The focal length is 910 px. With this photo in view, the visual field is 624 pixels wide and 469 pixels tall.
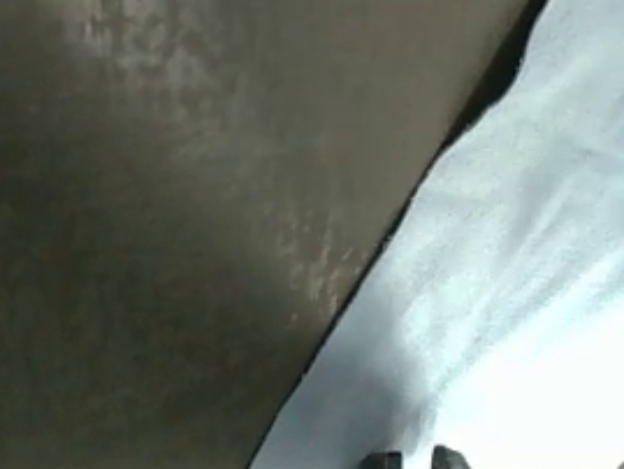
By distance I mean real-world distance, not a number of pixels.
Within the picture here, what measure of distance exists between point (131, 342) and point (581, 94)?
0.212 ft

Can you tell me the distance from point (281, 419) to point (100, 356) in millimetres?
34

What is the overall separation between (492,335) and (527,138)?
3.8 cm

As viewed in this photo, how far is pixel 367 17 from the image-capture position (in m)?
0.090

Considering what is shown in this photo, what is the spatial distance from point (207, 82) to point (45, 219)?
19 millimetres

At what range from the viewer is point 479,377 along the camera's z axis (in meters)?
0.148

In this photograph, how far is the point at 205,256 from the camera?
3.78 inches

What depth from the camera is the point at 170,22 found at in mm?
78

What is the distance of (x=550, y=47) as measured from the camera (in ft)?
0.355

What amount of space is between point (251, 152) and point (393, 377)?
0.053 metres

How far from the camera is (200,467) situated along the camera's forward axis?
0.117m

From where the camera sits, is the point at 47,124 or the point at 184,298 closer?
the point at 47,124

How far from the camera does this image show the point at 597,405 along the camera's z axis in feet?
0.620

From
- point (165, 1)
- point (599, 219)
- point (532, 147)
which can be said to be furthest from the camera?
point (599, 219)

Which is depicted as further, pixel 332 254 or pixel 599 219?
pixel 599 219

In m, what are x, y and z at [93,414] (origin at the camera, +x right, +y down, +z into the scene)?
(-0.024, 0.020, 0.100)

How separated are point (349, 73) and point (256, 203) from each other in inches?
0.63

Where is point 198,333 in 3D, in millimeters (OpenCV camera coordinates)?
(-13, 11, 102)

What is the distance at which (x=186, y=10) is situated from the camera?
7.8 centimetres

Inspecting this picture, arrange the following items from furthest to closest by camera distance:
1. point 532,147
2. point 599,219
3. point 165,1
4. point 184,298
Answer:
point 599,219, point 532,147, point 184,298, point 165,1

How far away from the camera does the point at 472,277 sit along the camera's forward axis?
0.419ft

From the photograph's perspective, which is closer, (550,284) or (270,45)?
(270,45)

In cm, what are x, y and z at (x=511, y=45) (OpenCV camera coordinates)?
(2.3, -2.1, 10.4)
